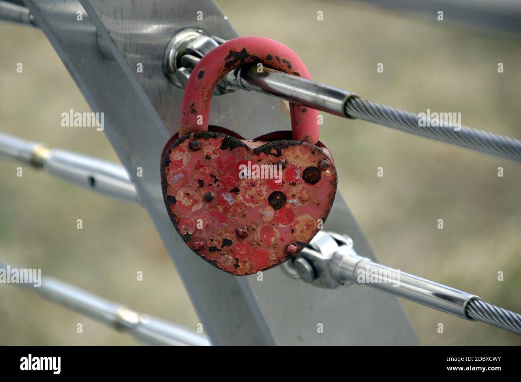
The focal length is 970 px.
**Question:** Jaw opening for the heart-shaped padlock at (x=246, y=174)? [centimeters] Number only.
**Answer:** 5.5

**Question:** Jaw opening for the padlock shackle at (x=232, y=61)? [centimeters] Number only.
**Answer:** 3.9

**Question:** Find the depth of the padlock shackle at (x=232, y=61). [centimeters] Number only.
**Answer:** 30.8

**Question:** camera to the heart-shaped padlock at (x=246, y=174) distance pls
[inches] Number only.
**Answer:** 12.2

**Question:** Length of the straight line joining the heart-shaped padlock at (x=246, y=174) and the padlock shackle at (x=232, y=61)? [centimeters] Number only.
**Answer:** 3.6

